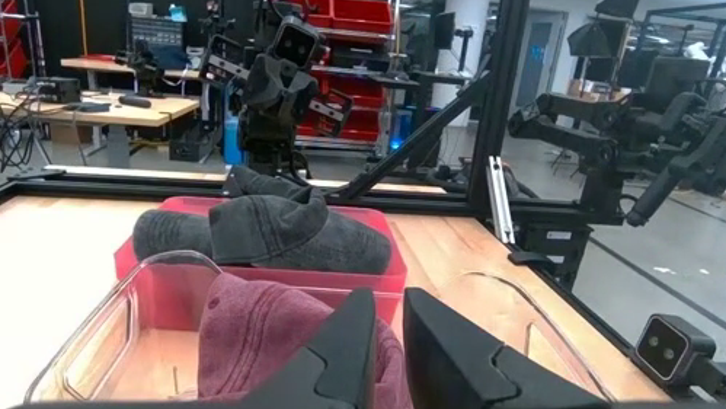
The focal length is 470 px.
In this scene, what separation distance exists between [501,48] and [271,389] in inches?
30.44

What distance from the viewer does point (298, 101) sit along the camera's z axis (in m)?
0.56

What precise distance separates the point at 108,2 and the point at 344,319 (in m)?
4.21

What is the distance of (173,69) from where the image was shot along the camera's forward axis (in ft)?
11.40

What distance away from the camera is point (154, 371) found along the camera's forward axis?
0.36m

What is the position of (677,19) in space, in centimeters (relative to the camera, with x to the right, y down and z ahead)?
(268.3, -157.6, 417.8)

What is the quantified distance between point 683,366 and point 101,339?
494mm

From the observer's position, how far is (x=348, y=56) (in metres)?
3.74

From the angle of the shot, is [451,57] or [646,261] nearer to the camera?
[646,261]

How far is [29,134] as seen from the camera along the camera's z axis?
82.85 inches

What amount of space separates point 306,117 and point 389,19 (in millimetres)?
3349

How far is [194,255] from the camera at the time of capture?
402mm

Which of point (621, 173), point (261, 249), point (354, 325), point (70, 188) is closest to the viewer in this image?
point (354, 325)

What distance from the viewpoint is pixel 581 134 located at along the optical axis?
89.6cm

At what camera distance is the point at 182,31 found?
351.6 centimetres

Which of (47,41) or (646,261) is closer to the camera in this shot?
(646,261)

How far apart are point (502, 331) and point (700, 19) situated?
4.89 metres

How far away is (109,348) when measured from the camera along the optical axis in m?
0.38

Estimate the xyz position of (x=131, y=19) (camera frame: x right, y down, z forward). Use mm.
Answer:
(-1676, -1334, 3405)

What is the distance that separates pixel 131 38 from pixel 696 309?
3.92 metres

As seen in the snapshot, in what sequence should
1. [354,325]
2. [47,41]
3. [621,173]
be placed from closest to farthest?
[354,325], [621,173], [47,41]

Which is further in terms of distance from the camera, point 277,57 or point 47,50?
point 47,50

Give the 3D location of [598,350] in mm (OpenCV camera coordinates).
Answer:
(234, 145, 465)
